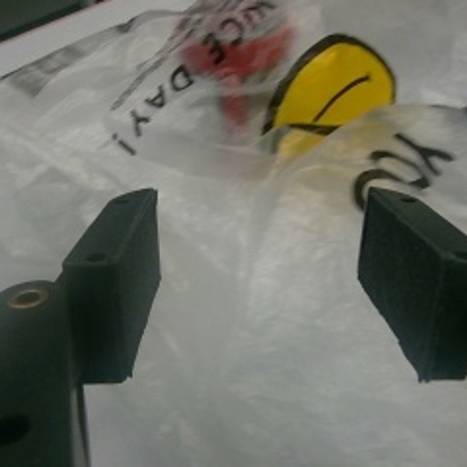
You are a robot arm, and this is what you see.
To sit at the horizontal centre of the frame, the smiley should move left.
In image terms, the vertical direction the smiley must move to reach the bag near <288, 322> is down.
